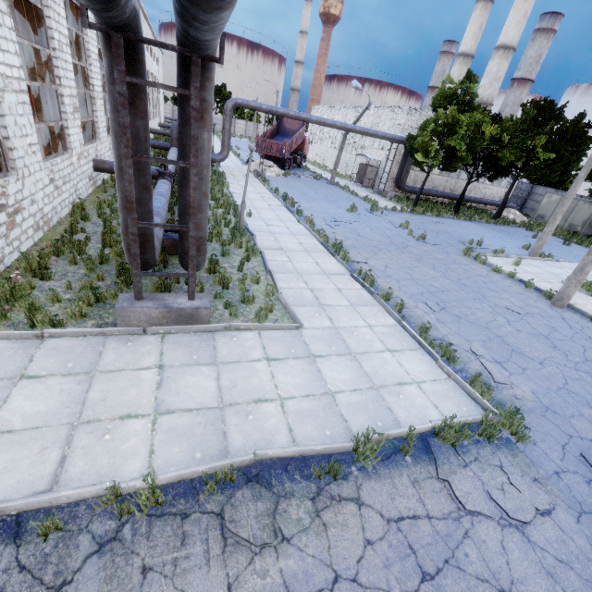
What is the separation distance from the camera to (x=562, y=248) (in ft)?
76.1

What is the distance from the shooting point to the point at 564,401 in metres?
6.64

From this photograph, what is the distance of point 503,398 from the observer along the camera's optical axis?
6359mm

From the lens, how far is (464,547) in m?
3.74

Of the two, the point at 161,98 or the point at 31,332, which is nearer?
the point at 31,332

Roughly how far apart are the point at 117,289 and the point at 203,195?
3062 mm

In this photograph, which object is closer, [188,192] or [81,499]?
[81,499]

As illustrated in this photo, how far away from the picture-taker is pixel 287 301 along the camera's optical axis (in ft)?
27.0

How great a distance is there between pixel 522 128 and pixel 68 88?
3006 cm

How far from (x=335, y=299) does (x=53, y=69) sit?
1209 cm

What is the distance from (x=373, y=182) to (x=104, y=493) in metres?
34.5

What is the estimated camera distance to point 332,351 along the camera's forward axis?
667 centimetres

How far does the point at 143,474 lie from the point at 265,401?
1.99 metres

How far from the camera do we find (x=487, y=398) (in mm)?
5988

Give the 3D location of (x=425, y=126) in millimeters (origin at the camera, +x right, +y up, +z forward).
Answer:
(10163, 13368, 23312)

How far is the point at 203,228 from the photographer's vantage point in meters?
5.96

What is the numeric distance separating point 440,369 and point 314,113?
51.8 meters

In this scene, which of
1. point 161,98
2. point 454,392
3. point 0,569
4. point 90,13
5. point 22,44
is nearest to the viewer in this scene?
point 0,569

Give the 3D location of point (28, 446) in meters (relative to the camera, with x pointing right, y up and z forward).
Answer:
(-3.41, -1.92, 3.77)

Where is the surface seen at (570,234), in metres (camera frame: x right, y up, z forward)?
(26.61, 5.97, 28.72)

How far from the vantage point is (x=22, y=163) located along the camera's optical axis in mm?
7789

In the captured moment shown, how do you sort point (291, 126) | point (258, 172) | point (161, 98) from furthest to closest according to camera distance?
point (161, 98) → point (291, 126) → point (258, 172)

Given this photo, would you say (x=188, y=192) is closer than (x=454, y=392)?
Yes
